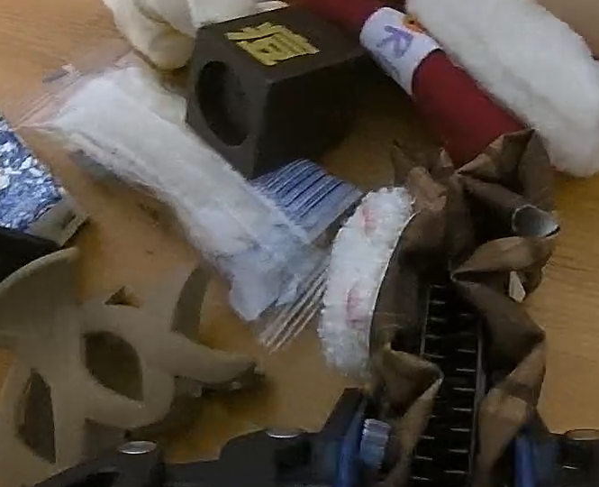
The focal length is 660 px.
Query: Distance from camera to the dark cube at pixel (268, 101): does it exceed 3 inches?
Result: Yep.
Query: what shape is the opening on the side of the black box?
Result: round
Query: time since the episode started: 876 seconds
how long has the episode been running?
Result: it's been running for 876 seconds.
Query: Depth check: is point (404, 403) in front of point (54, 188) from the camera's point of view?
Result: Yep.
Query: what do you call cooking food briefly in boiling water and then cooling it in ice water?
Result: blanching
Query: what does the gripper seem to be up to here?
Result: handling a ruffled brown fabric item
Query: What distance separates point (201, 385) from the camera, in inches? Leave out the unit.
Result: 6.8
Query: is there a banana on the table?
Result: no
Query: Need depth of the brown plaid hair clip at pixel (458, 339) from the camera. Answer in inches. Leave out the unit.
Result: 4.9
